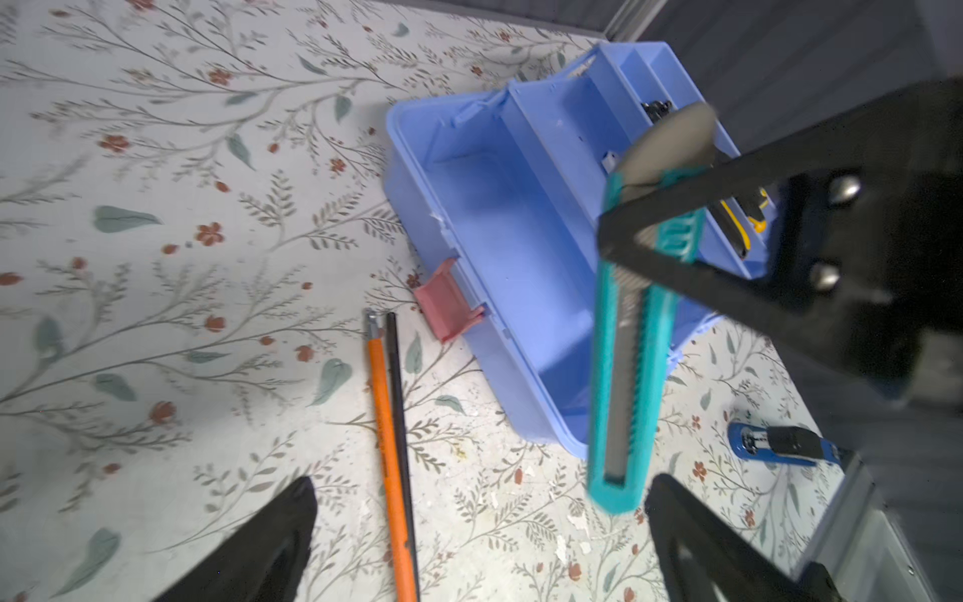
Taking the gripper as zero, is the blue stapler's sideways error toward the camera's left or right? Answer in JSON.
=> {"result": "right"}
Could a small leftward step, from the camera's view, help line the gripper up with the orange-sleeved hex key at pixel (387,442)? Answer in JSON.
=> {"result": "yes"}
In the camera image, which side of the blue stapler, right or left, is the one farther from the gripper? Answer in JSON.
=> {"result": "right"}
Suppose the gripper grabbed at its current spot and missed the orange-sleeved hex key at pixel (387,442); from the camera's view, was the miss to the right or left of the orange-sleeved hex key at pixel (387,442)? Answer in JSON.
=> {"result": "right"}
